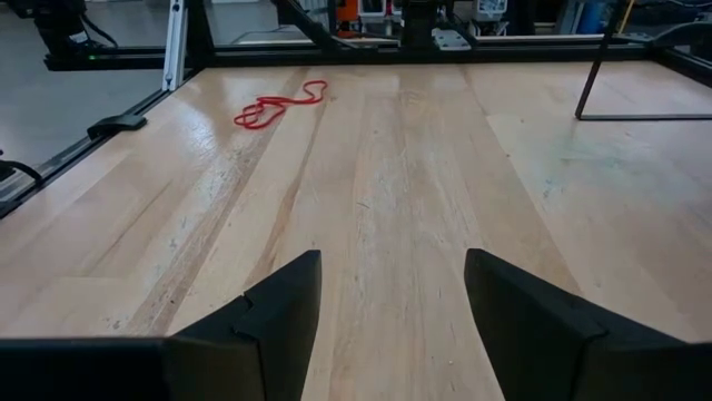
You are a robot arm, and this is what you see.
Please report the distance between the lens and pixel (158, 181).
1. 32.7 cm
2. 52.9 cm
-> 1
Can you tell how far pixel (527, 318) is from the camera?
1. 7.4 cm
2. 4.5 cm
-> 1
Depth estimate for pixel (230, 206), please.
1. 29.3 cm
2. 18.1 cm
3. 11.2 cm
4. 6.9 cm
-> 1
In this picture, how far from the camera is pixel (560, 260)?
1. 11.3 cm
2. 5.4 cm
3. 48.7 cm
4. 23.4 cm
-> 4
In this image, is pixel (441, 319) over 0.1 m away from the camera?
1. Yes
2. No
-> 1
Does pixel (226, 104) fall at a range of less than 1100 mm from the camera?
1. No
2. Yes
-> 2
